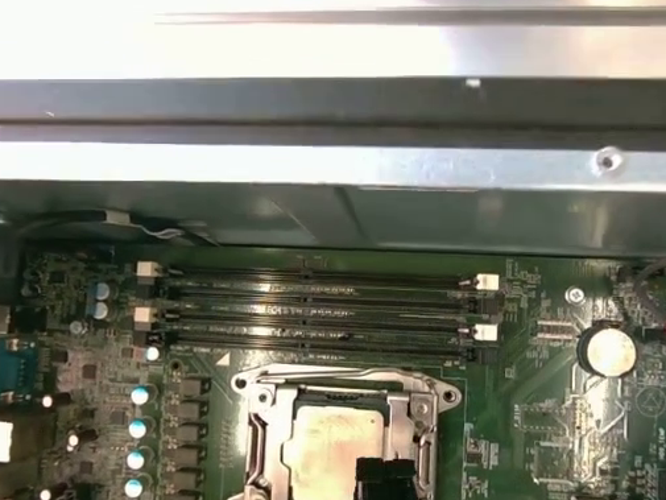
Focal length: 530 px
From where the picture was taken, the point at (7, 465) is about 22.4 centimetres away.
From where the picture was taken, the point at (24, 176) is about 9.8 centimetres away.
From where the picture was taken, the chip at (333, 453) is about 22.0 centimetres away.
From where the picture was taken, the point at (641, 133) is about 8.4 centimetres away.
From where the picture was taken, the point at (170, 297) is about 23.9 centimetres away.
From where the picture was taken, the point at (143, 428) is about 23.3 centimetres away.
